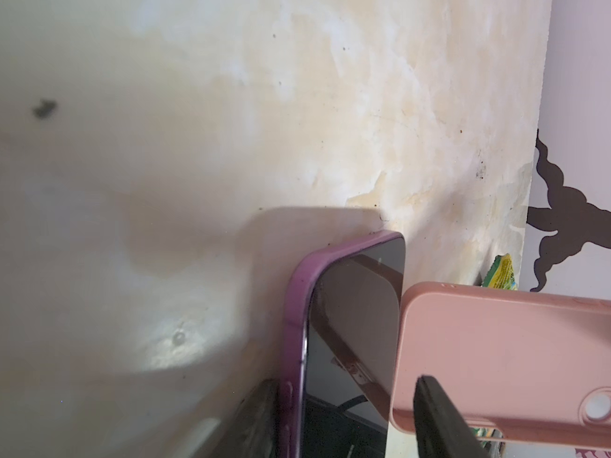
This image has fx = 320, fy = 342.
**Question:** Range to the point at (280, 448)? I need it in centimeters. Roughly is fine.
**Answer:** 9 centimeters.

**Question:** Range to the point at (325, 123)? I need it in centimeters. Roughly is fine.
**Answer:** 10 centimeters.

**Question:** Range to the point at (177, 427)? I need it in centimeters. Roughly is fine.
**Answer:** 8 centimeters.

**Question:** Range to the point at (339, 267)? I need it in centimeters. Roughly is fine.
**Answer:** 9 centimeters.

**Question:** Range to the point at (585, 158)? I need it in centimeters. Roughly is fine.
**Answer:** 42 centimeters.

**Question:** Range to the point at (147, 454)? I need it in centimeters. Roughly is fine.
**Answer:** 8 centimeters.

